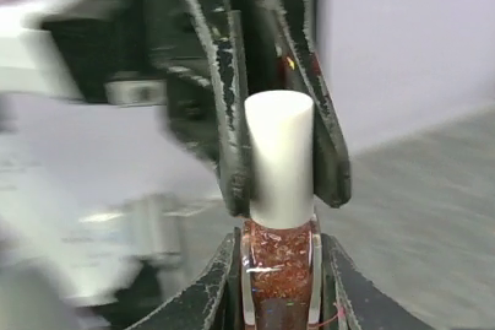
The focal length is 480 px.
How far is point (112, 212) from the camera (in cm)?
83.9
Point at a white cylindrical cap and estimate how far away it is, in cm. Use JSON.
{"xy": [278, 117], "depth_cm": 10.4}
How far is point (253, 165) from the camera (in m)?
0.112
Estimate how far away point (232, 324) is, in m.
0.099
